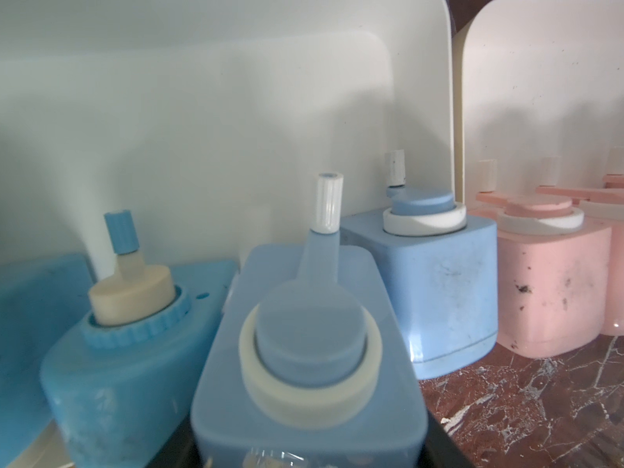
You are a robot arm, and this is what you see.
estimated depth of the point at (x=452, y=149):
14.1 centimetres
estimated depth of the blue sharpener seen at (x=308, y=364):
5.5 centimetres
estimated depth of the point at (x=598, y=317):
14.2 centimetres
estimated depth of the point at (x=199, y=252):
15.7 centimetres
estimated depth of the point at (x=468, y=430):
25.6 centimetres
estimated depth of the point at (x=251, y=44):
14.3 centimetres
